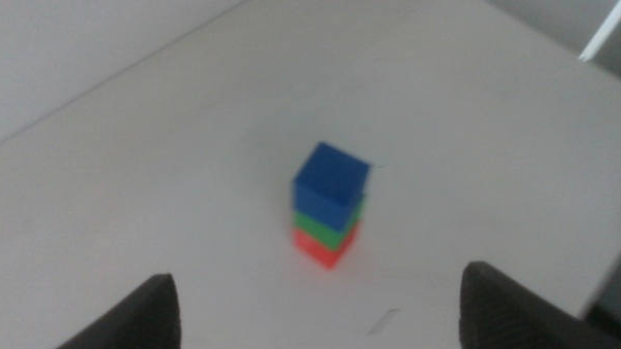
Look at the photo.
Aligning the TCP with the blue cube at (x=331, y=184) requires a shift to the right.
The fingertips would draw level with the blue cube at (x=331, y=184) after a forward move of 267mm.
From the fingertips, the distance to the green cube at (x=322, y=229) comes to 315mm.
